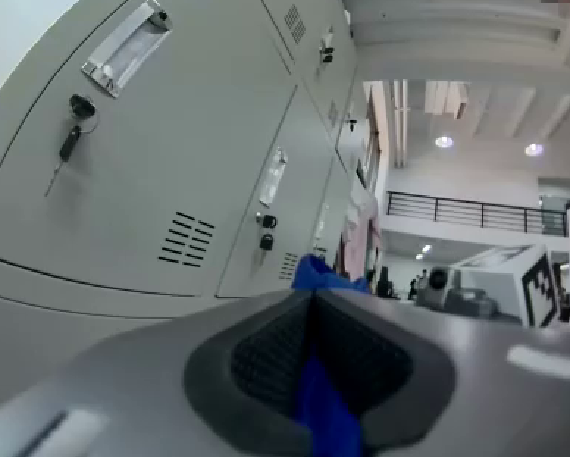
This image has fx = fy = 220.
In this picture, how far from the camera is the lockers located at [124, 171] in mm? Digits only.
204
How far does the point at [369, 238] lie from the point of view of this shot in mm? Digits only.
1633
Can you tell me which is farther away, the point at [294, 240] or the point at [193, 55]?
point at [294, 240]
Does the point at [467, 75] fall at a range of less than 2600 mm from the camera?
yep
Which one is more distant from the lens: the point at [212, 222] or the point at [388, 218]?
point at [388, 218]
